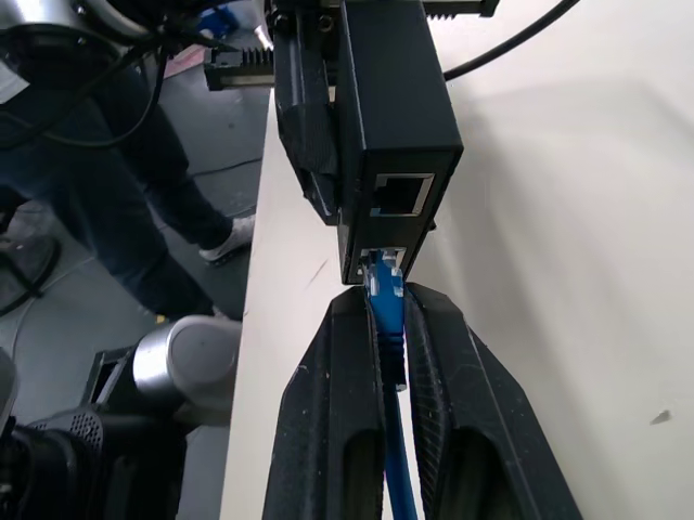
[request] Does the surface at (304, 362) sit beyond the 1in mark from the camera? Answer yes or no.
[reply] yes
[request] How far does the surface at (512, 337) lie from the point of view of this shot?
[reply] 7.1in
[request] Guess how far the surface at (506, 412) is from the lens.
[reply] 2.4in
[request] Depth to the surface at (21, 166), please.
[reply] 26.1in
[request] The surface at (389, 124) — depth?
[reply] 3.2in
[request] quick check: the surface at (360, 374) or the surface at (604, 462) closer to cam?
[reply] the surface at (360, 374)
[request] The surface at (360, 374) to the surface at (512, 337), how far?
[reply] 5.3in
